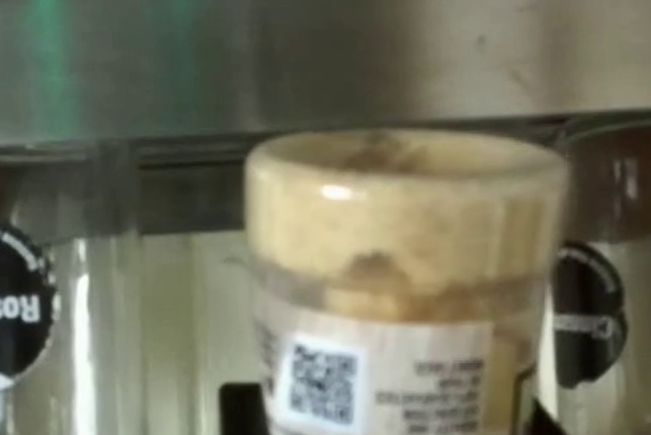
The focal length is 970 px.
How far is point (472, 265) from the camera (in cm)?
12.3
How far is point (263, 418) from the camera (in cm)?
14.7
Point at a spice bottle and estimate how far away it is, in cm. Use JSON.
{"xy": [396, 431], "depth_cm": 13.0}
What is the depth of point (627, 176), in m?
0.196
